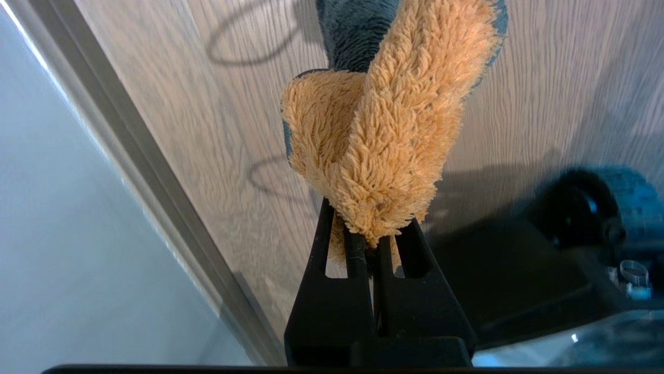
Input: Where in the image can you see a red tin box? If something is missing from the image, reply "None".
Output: None
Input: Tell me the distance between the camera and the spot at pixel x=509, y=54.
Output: 15.6 inches
